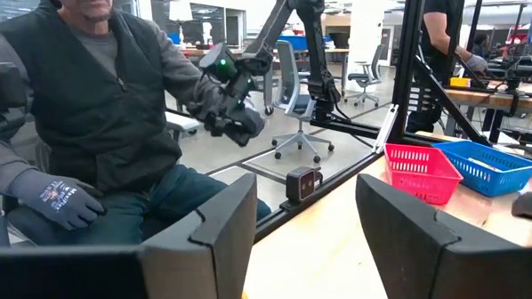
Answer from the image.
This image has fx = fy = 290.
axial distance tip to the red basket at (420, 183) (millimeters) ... 334
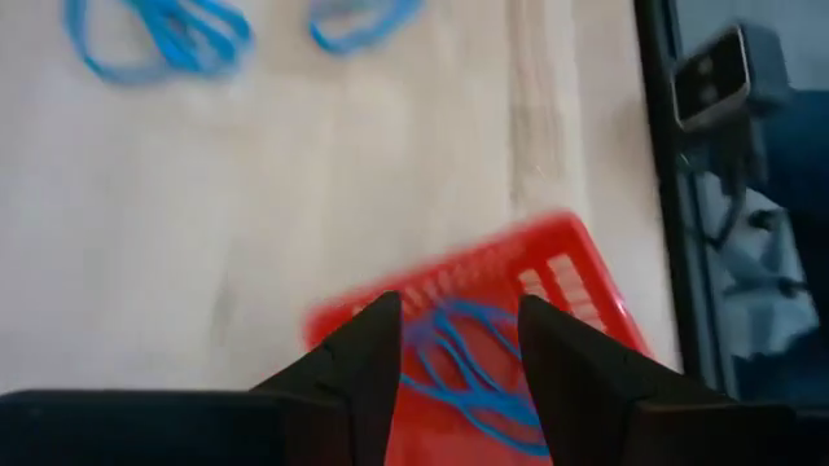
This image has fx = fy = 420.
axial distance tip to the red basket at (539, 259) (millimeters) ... 82
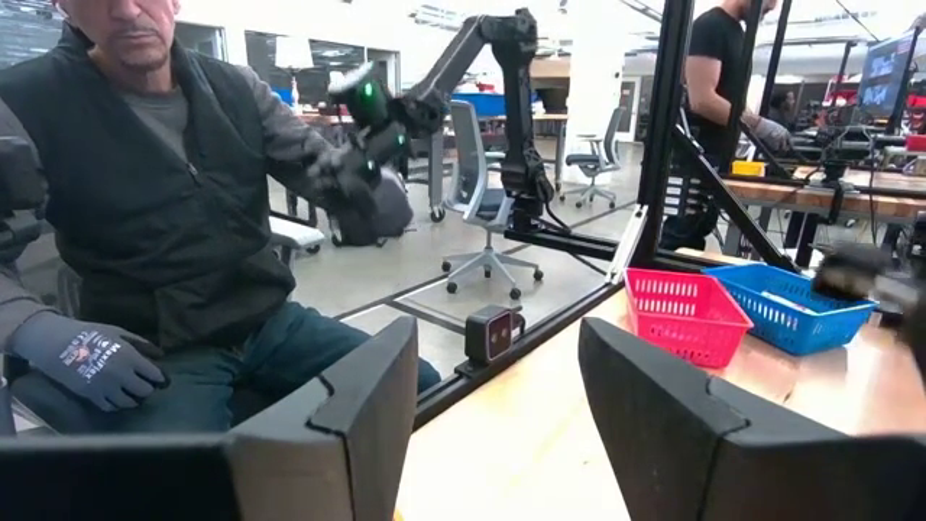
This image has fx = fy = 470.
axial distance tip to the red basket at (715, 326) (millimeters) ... 326
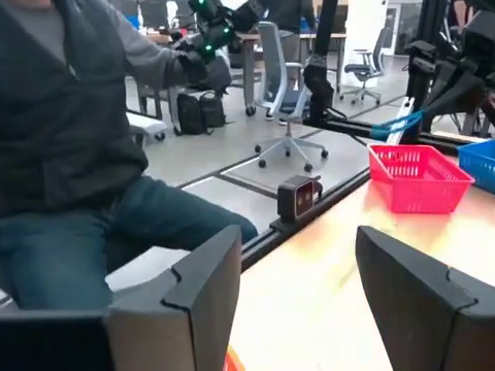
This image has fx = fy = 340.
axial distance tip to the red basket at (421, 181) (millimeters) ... 324
